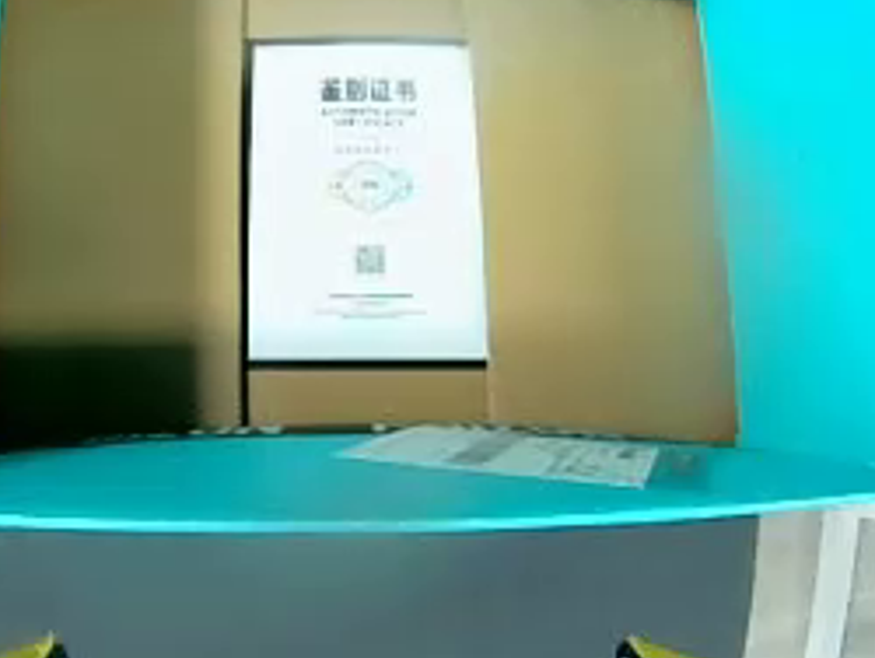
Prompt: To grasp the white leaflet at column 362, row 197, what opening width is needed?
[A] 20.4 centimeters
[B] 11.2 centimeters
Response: [B]

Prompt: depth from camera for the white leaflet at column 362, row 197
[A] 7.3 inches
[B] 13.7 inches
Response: [B]

